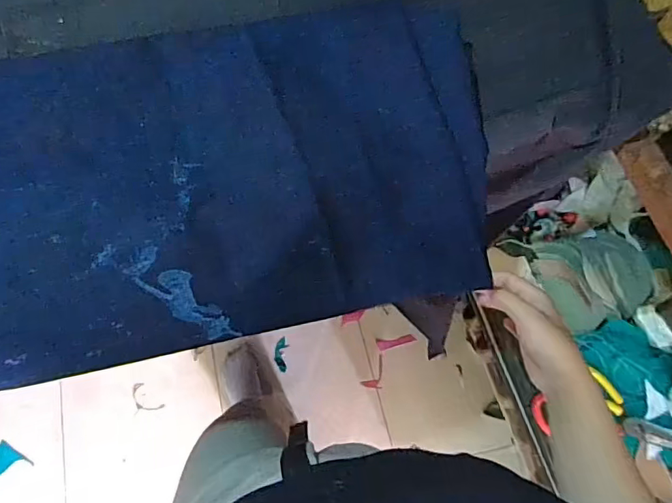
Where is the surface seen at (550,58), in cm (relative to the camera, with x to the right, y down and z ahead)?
(24.6, -22.7, 58.4)

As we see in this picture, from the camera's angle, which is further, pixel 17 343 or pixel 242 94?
pixel 242 94

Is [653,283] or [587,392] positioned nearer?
[587,392]

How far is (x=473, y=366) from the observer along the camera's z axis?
135.7 centimetres

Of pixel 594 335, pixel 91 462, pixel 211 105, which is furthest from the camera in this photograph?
pixel 91 462

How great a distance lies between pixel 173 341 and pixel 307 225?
17.5 cm

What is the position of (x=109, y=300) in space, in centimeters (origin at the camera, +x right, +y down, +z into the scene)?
(-21.6, 4.6, 44.7)

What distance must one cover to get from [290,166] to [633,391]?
1.903ft

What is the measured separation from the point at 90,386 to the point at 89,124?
38.65 inches

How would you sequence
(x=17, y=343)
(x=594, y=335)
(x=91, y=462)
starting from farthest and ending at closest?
1. (x=91, y=462)
2. (x=594, y=335)
3. (x=17, y=343)

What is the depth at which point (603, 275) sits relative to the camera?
0.749 meters

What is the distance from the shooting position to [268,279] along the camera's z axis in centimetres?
48.2

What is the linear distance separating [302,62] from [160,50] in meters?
0.159

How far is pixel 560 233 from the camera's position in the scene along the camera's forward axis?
0.786 m

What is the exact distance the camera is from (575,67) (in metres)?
0.569

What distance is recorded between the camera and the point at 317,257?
1.619 feet

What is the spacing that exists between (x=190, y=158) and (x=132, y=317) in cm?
16.7

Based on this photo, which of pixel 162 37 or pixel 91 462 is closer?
pixel 162 37

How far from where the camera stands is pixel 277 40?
517 millimetres

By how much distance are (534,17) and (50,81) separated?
22.60 inches

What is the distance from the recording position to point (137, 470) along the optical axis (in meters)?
1.220

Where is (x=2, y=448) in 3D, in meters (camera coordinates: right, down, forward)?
(-0.836, 0.492, 1.184)

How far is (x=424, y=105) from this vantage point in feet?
1.694
